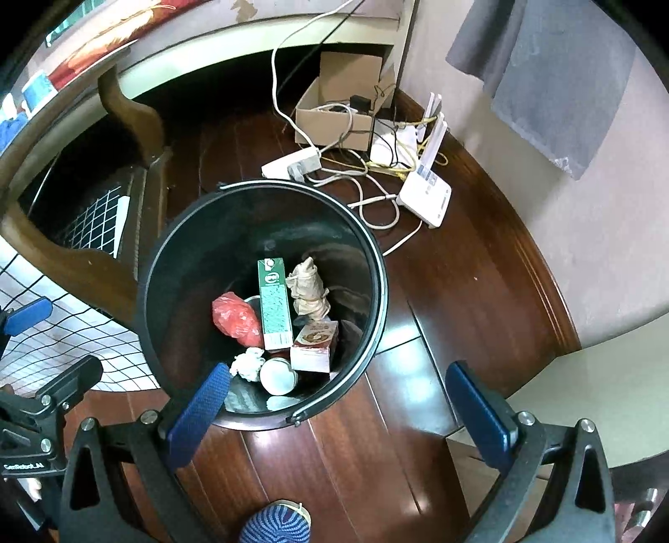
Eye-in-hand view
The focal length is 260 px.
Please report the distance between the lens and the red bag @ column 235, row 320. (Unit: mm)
329 mm
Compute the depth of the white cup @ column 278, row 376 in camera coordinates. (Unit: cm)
32.8 cm
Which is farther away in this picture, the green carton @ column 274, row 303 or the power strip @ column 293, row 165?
the power strip
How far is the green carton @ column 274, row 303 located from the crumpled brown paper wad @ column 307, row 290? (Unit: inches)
2.0 in
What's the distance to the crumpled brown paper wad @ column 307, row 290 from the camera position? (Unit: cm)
35.8 cm
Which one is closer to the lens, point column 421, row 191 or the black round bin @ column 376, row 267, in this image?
the black round bin @ column 376, row 267
